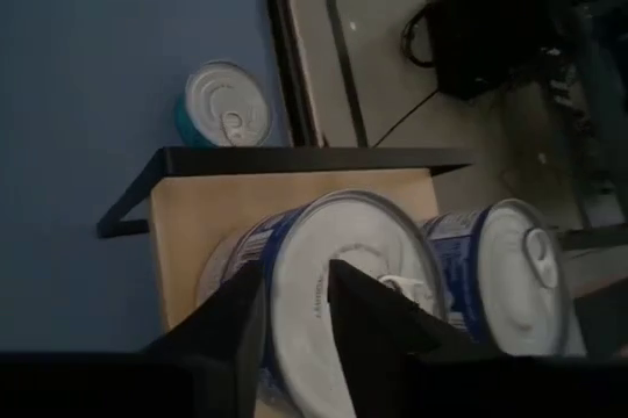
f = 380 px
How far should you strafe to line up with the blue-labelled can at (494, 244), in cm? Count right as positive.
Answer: 10.7
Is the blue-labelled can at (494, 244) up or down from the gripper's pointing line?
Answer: down
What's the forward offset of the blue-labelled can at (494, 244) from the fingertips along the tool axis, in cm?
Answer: 7.4
